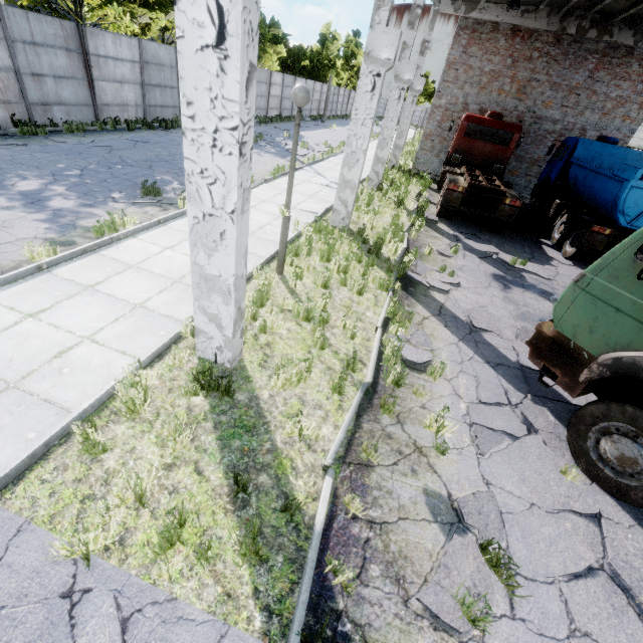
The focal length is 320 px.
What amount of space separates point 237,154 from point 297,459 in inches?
131

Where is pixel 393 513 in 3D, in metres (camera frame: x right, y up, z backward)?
(0.78, -2.08, -3.47)

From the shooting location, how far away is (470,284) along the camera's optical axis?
8625 millimetres

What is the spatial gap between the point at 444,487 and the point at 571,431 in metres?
2.13

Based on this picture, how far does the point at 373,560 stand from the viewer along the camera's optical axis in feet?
10.1

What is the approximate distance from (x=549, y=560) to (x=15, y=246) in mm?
9594

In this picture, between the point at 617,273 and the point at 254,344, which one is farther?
the point at 254,344

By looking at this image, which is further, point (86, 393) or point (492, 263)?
point (492, 263)

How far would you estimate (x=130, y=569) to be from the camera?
271cm

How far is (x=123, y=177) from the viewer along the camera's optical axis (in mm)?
10430

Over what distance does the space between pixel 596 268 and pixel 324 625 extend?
15.6 ft

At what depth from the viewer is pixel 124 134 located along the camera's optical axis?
1525 cm

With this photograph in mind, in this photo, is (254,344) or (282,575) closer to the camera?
(282,575)

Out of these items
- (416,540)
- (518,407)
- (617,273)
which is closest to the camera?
(416,540)

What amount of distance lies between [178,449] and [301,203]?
9905mm

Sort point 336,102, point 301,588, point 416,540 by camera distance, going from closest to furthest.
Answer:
point 301,588, point 416,540, point 336,102

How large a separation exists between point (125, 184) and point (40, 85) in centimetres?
764

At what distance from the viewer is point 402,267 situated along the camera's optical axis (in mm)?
7969

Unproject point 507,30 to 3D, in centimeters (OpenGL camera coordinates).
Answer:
(955, 1490, -1647)

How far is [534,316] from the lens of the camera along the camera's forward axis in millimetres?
7805

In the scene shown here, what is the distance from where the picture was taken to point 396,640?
2660mm

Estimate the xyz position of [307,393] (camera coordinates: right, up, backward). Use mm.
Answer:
(-194, -1027, -4598)

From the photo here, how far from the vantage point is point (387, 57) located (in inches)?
307
